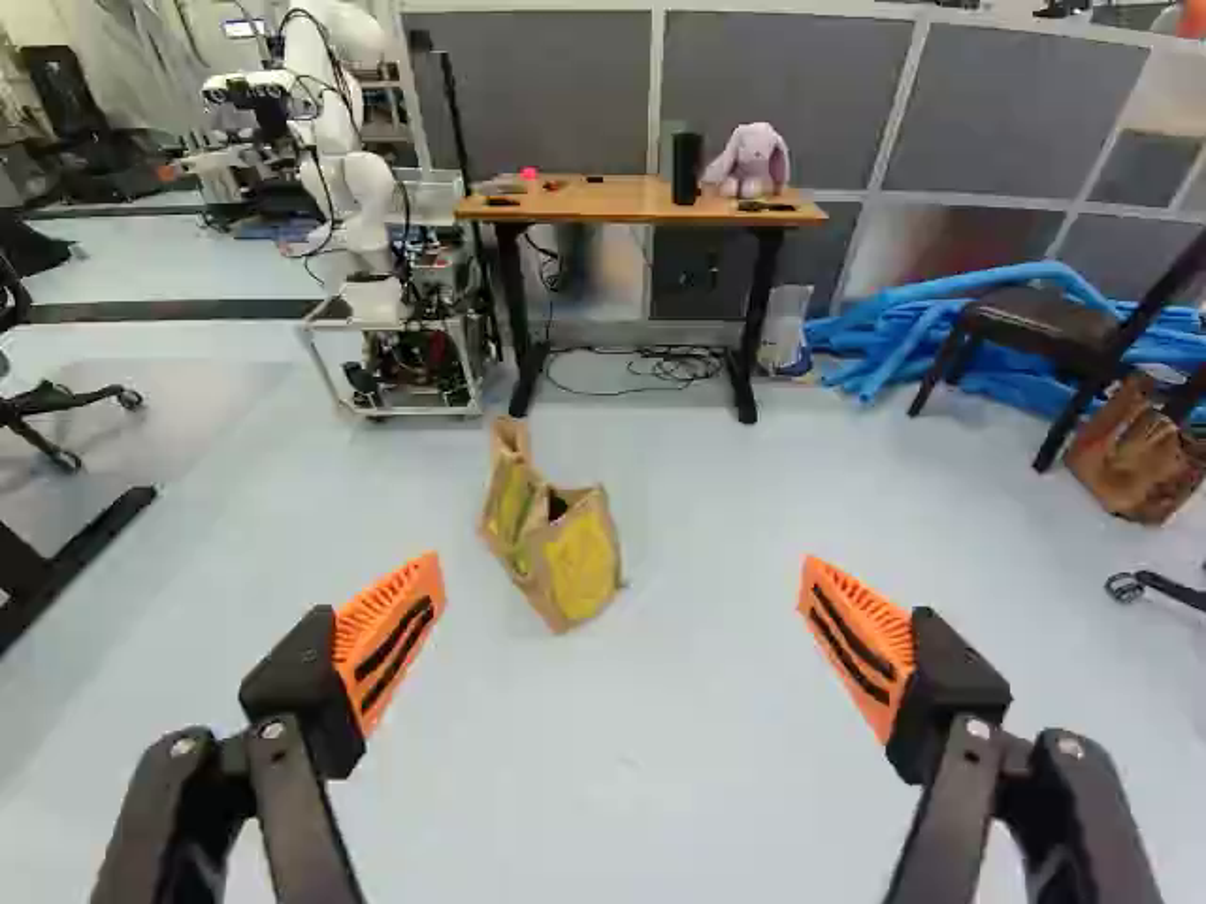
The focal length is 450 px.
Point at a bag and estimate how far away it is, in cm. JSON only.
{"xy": [575, 562], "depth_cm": 97.0}
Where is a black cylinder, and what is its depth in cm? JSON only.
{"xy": [688, 168], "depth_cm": 124.6}
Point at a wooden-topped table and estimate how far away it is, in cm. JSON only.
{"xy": [622, 202], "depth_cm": 133.0}
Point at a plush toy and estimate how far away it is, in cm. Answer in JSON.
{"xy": [750, 161], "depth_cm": 131.0}
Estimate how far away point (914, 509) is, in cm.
136.2
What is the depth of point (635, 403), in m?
1.779
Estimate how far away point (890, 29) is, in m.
1.376
